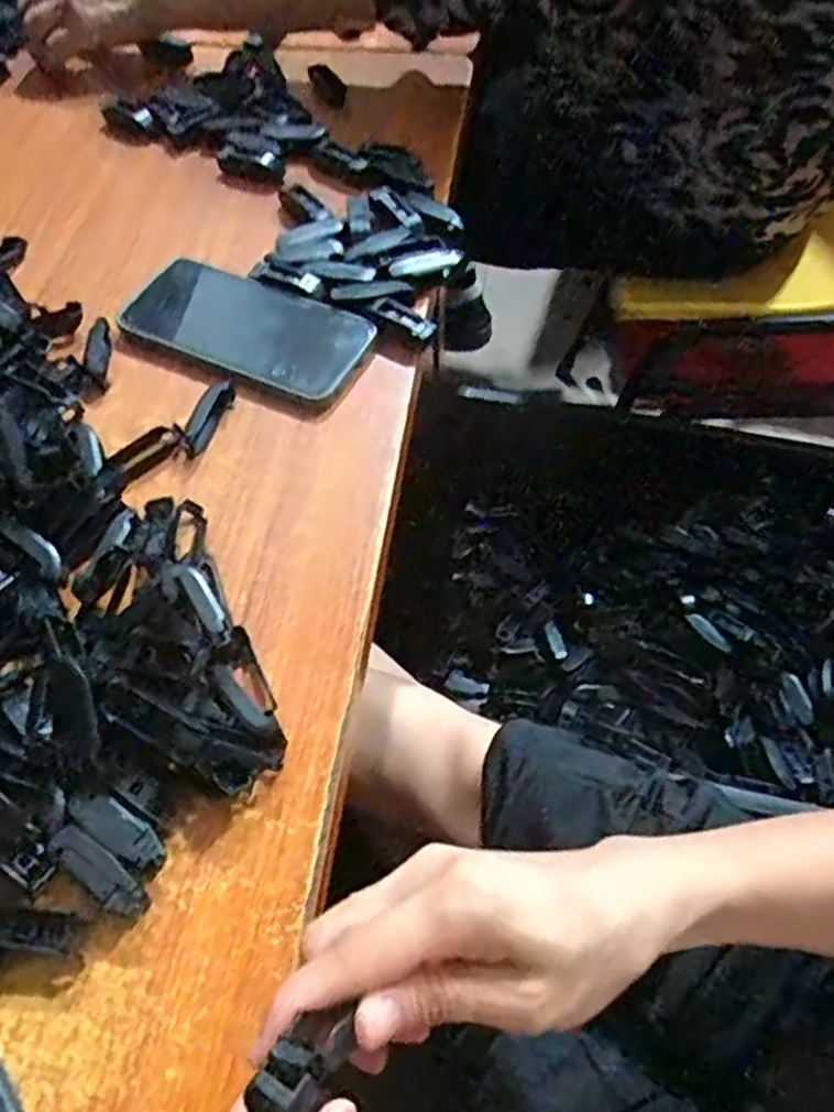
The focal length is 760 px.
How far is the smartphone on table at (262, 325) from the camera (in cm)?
50.8
